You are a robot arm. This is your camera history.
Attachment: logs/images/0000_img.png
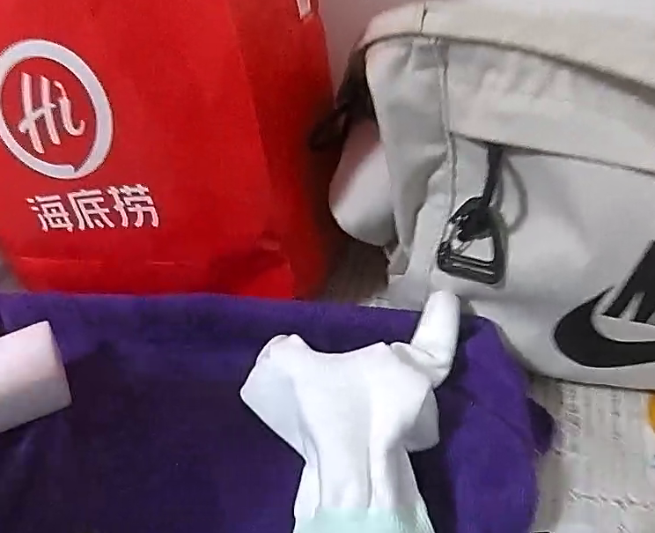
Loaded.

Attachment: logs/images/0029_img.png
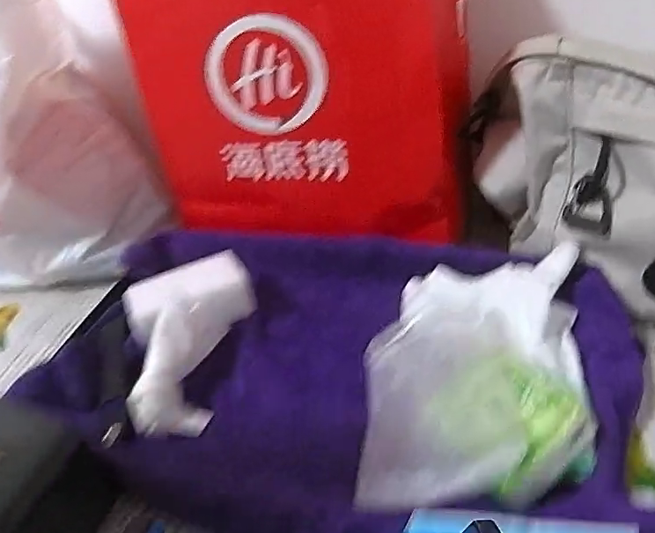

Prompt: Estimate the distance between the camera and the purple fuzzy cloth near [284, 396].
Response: 309 millimeters

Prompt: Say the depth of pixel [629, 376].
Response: 255 millimeters

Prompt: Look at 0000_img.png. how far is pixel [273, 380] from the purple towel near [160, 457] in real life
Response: 82 millimeters

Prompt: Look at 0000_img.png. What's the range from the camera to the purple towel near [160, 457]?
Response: 255 millimeters

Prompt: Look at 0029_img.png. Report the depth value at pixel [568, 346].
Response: 273 millimeters

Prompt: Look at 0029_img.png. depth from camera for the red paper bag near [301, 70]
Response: 342 millimeters

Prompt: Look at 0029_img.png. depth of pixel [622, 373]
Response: 256 millimeters

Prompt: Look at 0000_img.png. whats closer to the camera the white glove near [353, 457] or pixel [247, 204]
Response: the white glove near [353, 457]

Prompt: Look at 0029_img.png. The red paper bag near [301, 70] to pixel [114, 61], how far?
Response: 273 millimeters

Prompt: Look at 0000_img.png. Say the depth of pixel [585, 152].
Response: 209 millimeters

